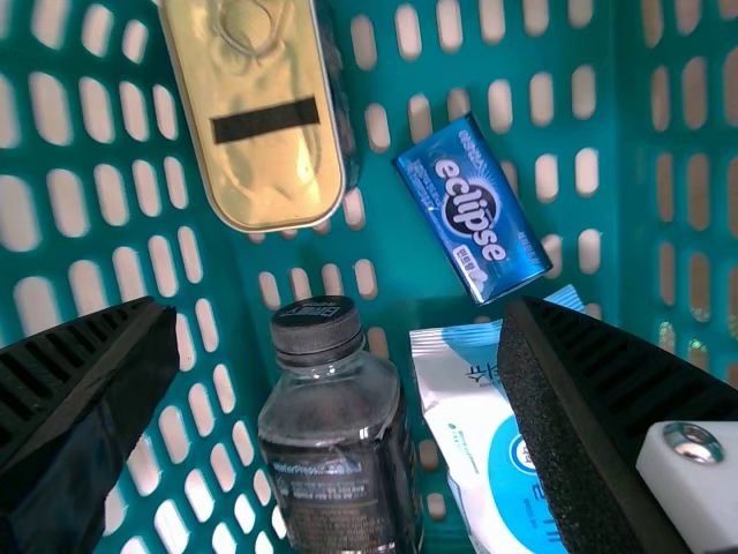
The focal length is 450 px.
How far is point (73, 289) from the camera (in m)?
0.147
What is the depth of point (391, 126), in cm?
20.8
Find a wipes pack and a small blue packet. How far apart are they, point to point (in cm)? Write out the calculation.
Wipes pack: pixel (496, 487), depth ≈ 19.5 cm
Small blue packet: pixel (462, 191), depth ≈ 18.9 cm
Gap across the image ≈ 12.9 cm
Depth gap = 19.5 − 18.9 = 0.6 cm
Total distance = √(gap across the image² + depth gap²) = √(12.9² + 0.6²) = 12.9 cm
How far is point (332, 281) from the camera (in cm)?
23.4
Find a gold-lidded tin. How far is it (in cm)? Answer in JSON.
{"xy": [257, 62], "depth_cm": 16.0}
